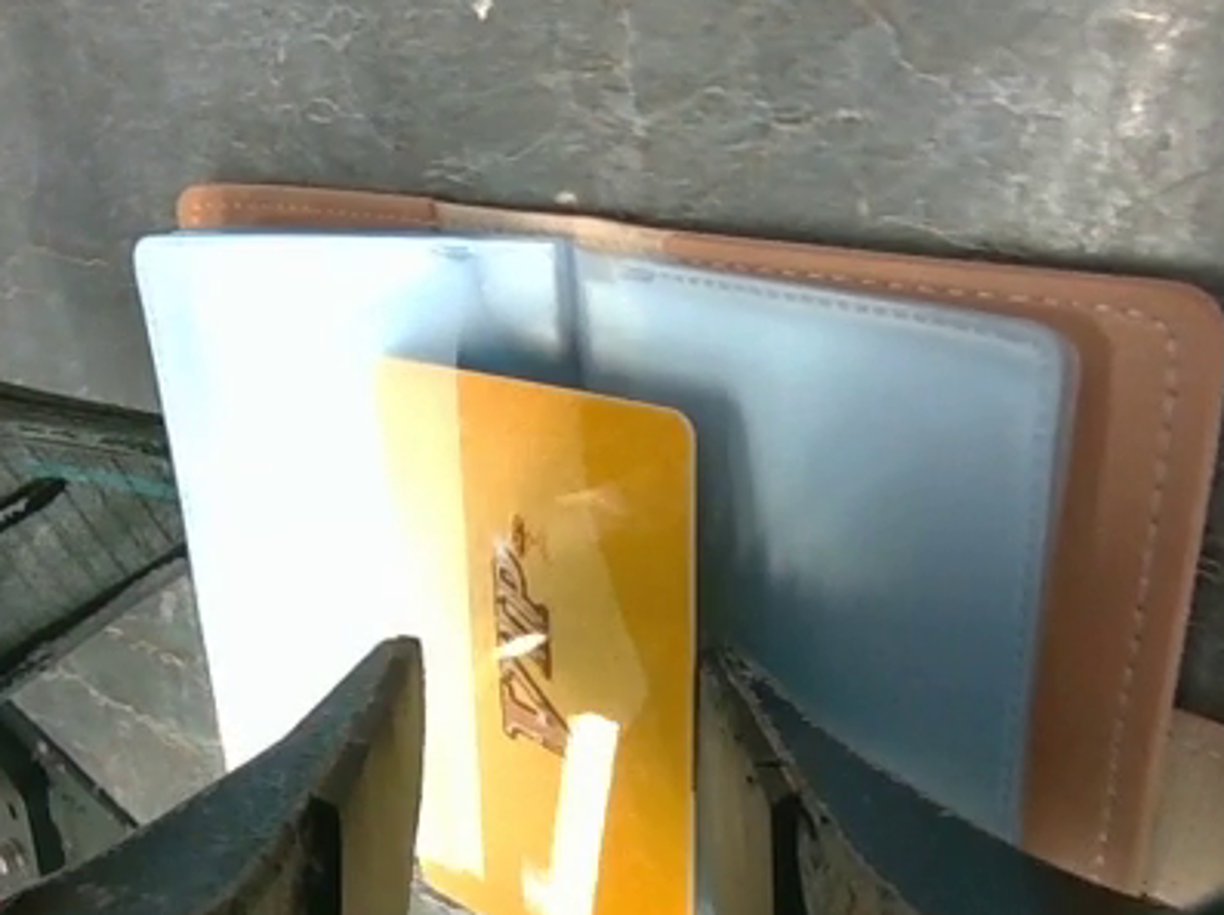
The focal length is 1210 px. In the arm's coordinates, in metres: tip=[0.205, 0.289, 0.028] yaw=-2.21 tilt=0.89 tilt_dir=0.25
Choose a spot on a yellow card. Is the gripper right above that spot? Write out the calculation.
Yellow card: at (534, 559)
Where the gripper would land: (588, 654)
Offset right in the picture ~ -0.009 m
Offset up in the picture ~ 0.011 m
Picture right, in the arm's axes = (cos(yaw), sin(yaw)) = (cos(-2.21), sin(-2.21)) = (-0.597, -0.803)
Picture up, in the arm's axes = (-sin(yaw), cos(yaw)) = (0.803, -0.597)
Move = offset right * picture right + offset up * picture up = -0.009 * (-0.597, -0.803) + 0.011 * (0.803, -0.597) = (0.014, 0.001) m
New position = tip + move = (0.205, 0.289) + (0.014, 0.001) = (0.219, 0.290) m
Length of the move = sqrt(0.014**2 + 0.001**2) = 0.014 m
Lined up (within 0.02 m)? 0.014 < 0.02, so yes
